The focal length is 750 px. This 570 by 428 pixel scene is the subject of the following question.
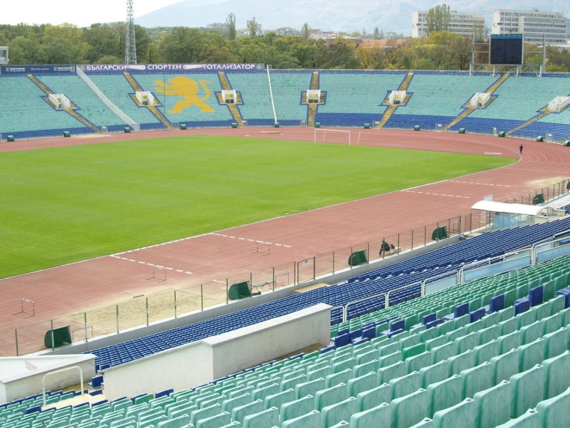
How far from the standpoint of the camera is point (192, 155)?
69.0 metres

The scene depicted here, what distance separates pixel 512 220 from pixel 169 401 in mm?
29122

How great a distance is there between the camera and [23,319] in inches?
1046

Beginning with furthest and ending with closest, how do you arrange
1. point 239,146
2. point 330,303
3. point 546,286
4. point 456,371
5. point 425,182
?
point 239,146, point 425,182, point 330,303, point 546,286, point 456,371

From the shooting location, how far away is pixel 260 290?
29215 mm

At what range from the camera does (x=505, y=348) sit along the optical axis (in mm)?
10647

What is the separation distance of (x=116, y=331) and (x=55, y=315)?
3.48m

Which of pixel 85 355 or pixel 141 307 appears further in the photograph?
pixel 141 307

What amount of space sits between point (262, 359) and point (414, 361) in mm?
6395

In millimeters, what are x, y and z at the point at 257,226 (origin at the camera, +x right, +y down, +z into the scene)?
(-1468, 675, 40237)

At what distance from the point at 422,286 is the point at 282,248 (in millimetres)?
12735

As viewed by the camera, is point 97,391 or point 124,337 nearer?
point 97,391

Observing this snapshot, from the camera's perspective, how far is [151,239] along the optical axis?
37543mm

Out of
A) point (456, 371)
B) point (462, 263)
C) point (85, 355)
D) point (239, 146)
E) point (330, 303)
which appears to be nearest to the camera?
point (456, 371)

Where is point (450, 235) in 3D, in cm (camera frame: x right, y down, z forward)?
(829, 106, 3772)

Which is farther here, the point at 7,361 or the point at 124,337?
the point at 124,337

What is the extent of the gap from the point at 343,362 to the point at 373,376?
6.89ft

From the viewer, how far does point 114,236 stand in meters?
38.0

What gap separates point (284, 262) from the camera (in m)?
33.4

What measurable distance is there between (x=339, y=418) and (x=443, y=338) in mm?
5104

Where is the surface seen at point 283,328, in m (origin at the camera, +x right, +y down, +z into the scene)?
(-0.04, 2.57, 17.03)

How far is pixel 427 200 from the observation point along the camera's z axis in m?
47.1

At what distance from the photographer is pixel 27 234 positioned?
3846cm
